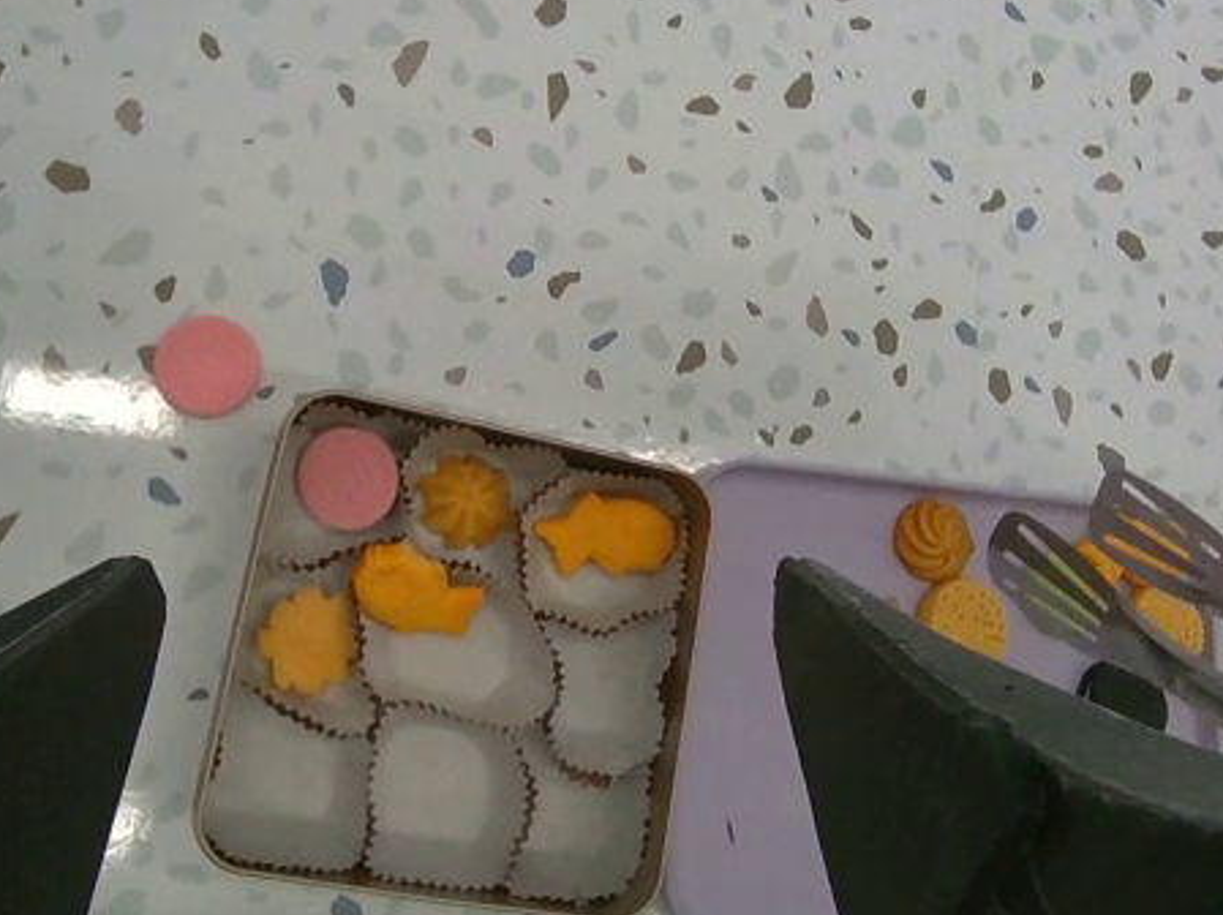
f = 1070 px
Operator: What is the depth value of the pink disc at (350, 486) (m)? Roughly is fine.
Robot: 0.45
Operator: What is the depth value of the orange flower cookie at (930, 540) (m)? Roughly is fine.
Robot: 0.52
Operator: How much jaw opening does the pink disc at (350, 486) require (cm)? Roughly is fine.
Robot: 4
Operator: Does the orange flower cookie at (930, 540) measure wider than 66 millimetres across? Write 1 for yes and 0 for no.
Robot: 0
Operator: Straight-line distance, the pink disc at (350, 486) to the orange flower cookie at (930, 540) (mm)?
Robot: 287
